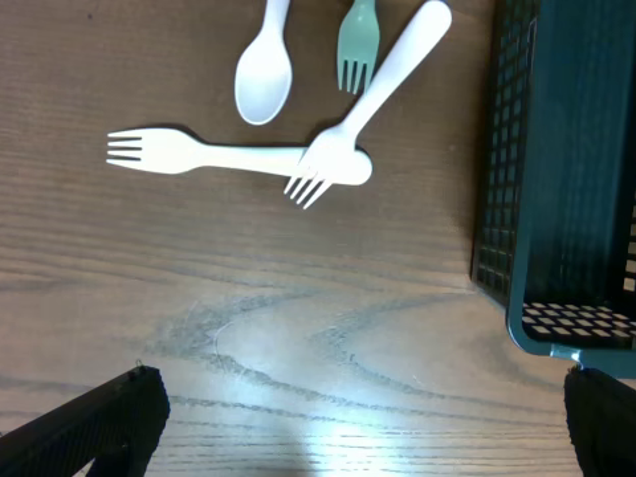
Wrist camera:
Q: From the jaws, how far left or right is the spoon at (265, 70) in mm? Number only. Positive means right.
A: -57
Q: Side offset from my fingertips to the dark basket at (630, 77) in mm? Number only. Positive means right.
A: 188
Q: Still short of the dark basket at (630, 77) after the jaws advance 110 millimeters straight ahead?
A: yes
Q: how far forward along the tool axis is the spoon at (265, 70) relative to the finger tips
(Unit: mm) Number only.
A: 206
